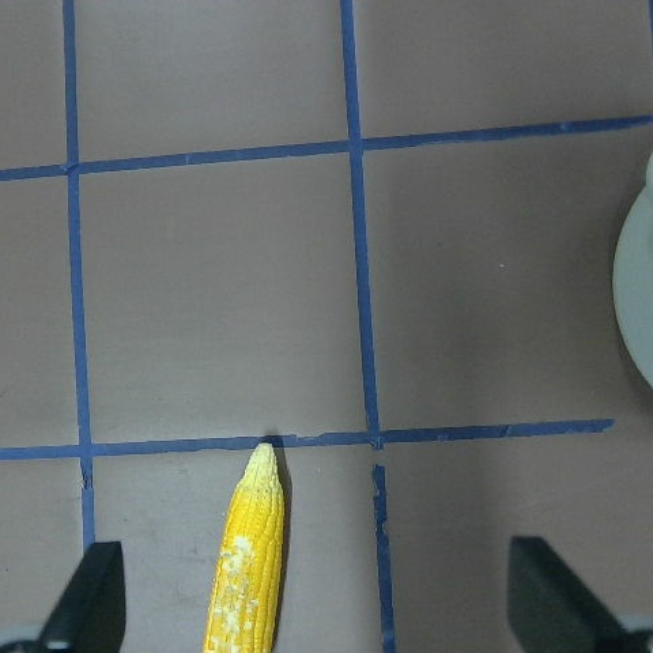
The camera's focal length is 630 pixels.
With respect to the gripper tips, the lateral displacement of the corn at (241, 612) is 1in left.
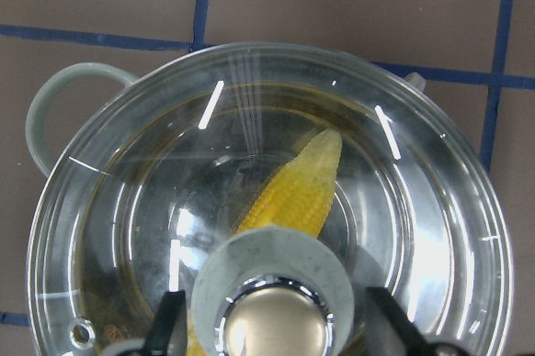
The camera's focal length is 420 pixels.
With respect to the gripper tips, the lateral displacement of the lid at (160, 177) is 3in left.
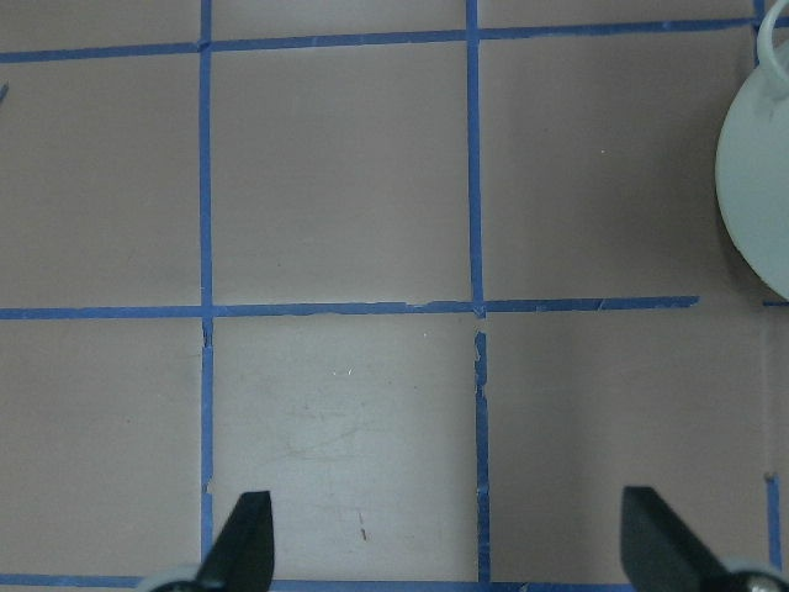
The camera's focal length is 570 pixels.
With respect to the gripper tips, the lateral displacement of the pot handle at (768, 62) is 11in right.
